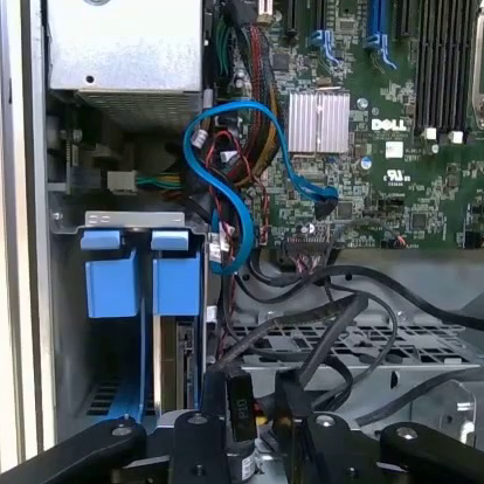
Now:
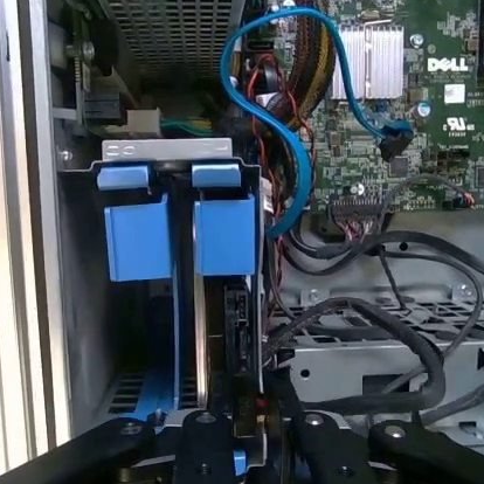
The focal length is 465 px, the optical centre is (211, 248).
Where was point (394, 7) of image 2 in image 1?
[344, 75]
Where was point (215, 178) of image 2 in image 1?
[169, 244]
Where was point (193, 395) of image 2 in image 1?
[152, 403]
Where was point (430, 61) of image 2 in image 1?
[374, 121]
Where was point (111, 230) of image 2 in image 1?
[90, 280]
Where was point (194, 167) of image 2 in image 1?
[154, 233]
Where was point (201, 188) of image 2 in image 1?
[159, 250]
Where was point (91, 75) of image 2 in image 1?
[79, 150]
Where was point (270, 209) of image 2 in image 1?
[227, 250]
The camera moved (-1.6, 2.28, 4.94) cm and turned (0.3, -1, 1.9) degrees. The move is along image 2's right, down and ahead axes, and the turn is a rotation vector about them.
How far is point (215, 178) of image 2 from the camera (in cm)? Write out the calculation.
In image 1: (169, 244)
Lens distortion: small
Without the rotation = (169, 244) rotated by (-0.3, 1, -1.9) degrees = (177, 248)
Parallax in y = 248 - 178 = 70 px
Pixels from centre = 248 - 248 = 0 px
Depth = (focal length · move down - pixels from centre · move ahead) / parallax = (465 · 2.28 - 0 · 4.94) / 70 = (1060.2 - 0) / 70 = 1060.2 / 70 = 15.1 cm
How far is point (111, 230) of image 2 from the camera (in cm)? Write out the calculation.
In image 1: (90, 280)
Lens distortion: small
Without the rotation = (90, 280) rotated by (-0.3, 1, -1.9) degrees = (100, 286)
Parallax in y = 286 - 230 = 56 px
Pixels from centre = 286 - 248 = 38 px
Depth = (focal length · move down - pixels from centre · move ahead) / parallax = (465 · 2.28 - 38 · 4.94) / 56 = (1060.2 - 187.72) / 56 = 872.48 / 56 = 15.6 cm
